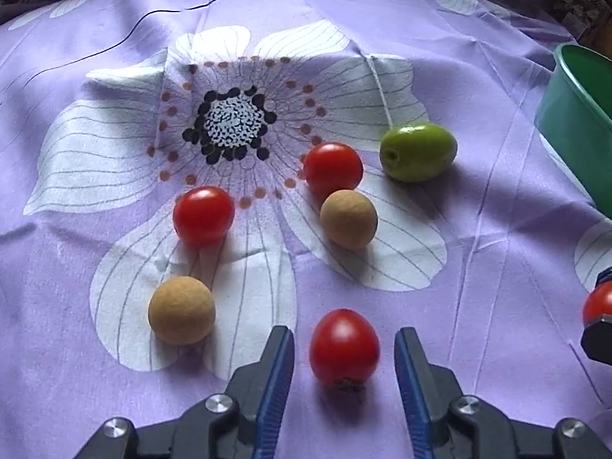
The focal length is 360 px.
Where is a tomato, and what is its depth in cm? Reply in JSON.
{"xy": [345, 344], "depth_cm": 11.2}
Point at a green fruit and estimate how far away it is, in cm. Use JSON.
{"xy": [416, 150], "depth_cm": 17.3}
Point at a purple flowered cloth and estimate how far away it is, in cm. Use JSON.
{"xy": [62, 124], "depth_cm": 13.4}
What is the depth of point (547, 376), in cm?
13.5
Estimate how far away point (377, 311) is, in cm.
15.0
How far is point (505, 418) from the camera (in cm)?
6.9
